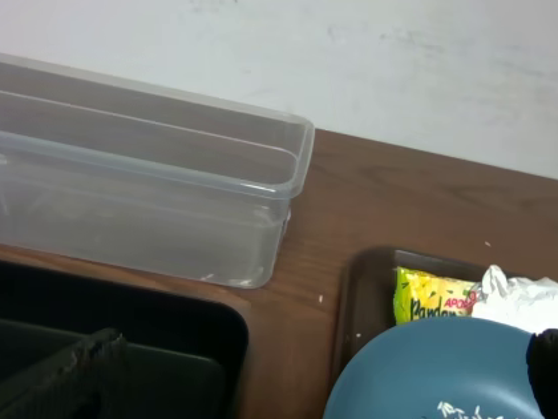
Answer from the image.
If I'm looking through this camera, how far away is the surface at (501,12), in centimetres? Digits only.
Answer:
49.3
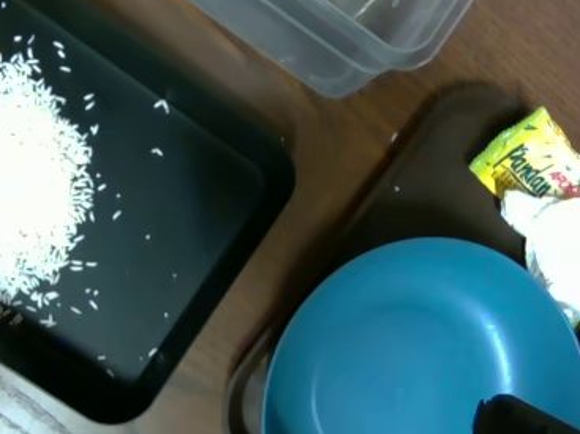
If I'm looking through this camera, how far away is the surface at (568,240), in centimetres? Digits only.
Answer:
35.6
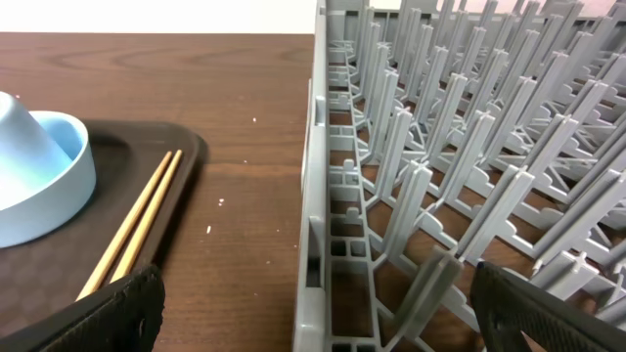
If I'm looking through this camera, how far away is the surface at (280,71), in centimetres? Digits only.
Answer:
44.1
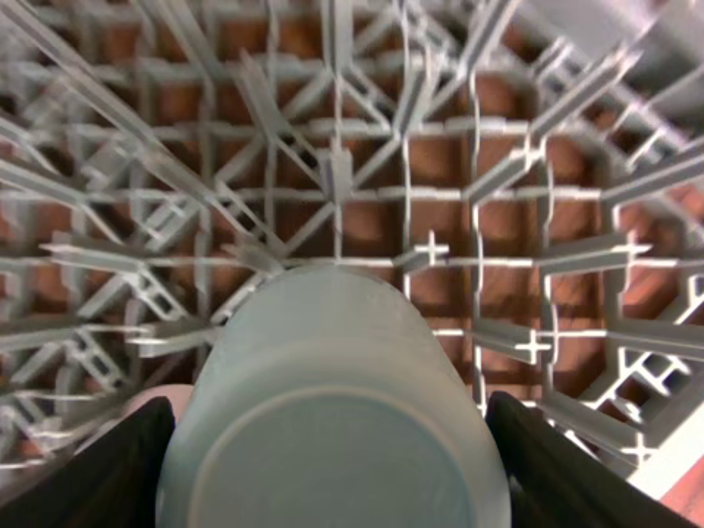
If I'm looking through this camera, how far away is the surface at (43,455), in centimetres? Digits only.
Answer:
25.3
